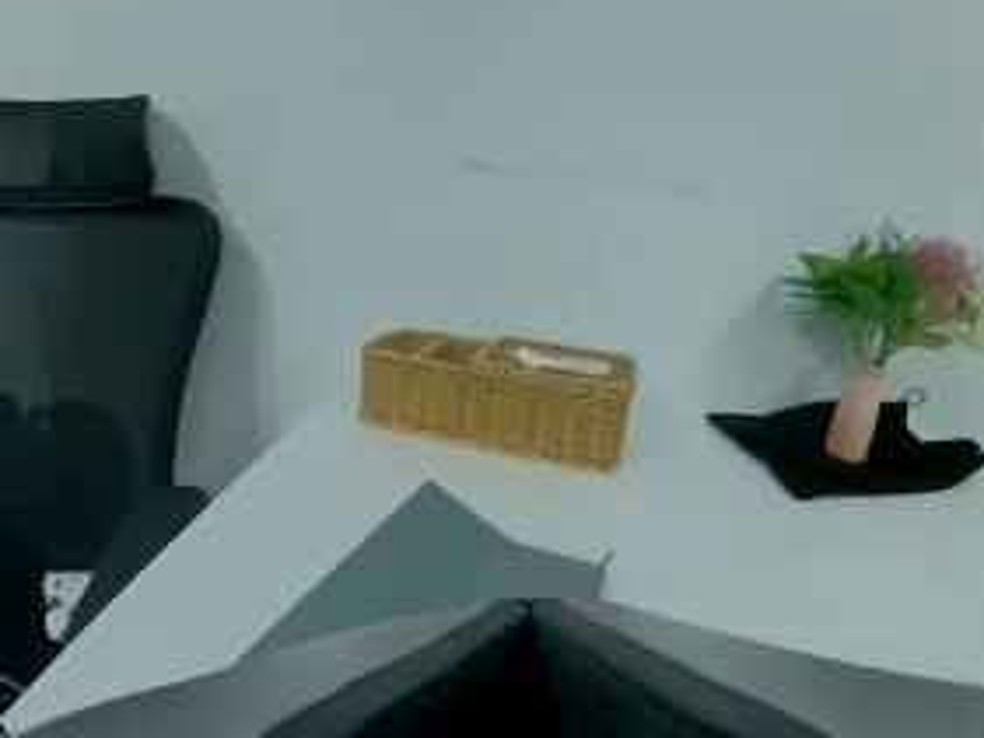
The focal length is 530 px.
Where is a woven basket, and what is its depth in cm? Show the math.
Location: (446, 386)
Edges: (362, 369), (624, 416)
Span in the image = √((624 - 362)² + (416 - 369)²) = 266 px
True span ≈ 28.5 cm
Depth = focal length · true span / span in the image = 530 · 28.5 / 266 = 56.8 cm
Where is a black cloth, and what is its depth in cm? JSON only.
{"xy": [789, 442], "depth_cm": 60.6}
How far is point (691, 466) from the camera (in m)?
0.572
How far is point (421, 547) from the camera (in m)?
0.343
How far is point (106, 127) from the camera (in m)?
0.580
